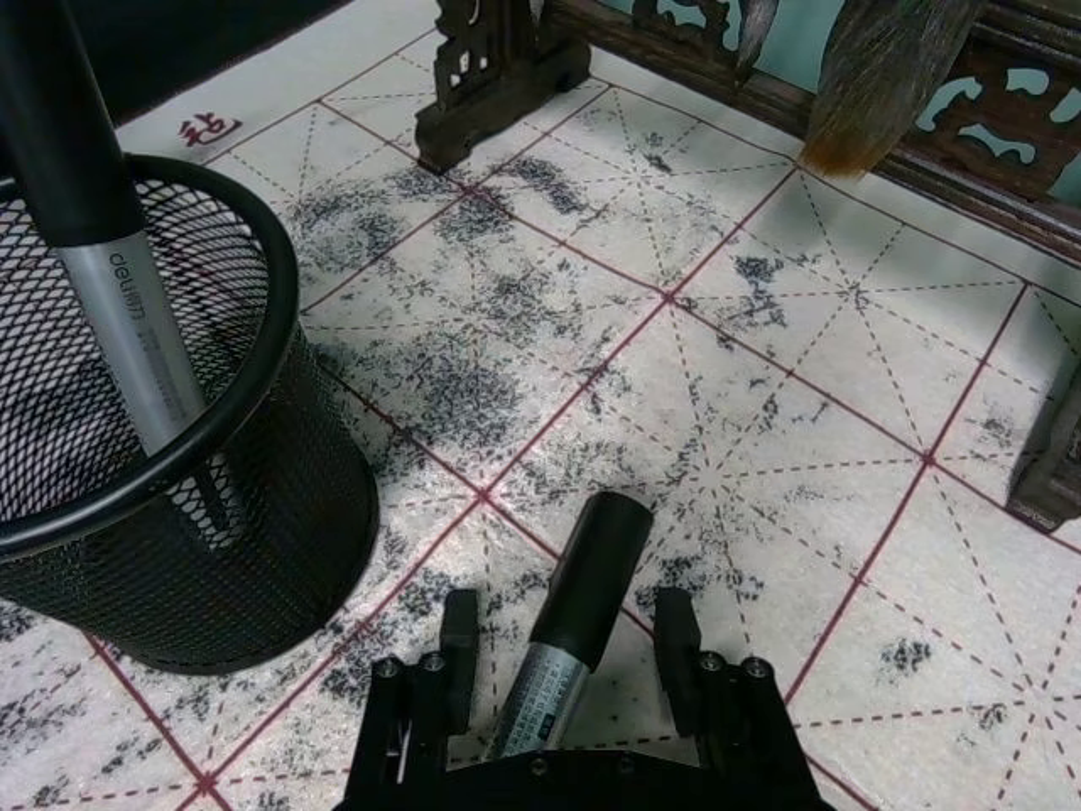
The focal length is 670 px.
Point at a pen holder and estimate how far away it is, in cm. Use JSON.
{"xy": [205, 556], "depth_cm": 12.6}
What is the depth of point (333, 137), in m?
0.291
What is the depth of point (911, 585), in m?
0.184
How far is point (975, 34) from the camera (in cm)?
16.5
